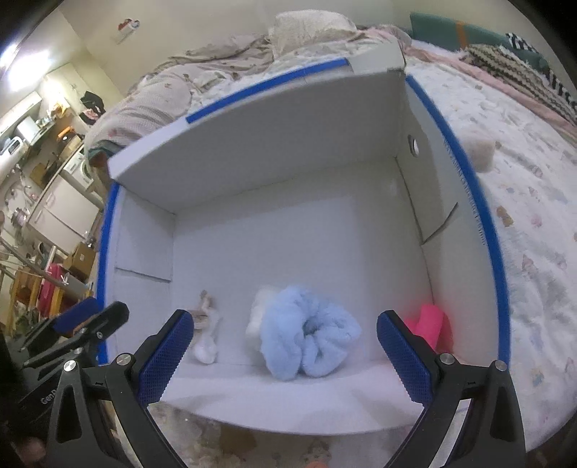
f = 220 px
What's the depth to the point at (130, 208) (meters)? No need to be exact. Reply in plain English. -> That's 0.23 m.
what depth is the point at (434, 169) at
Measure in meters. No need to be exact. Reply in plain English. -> It's about 0.14 m away.
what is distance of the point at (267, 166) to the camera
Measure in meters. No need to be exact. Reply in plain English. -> Estimated at 0.24 m.
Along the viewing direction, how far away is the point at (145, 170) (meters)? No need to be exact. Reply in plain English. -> 0.21 m from the camera.
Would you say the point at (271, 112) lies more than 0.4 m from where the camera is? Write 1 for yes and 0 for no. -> 0
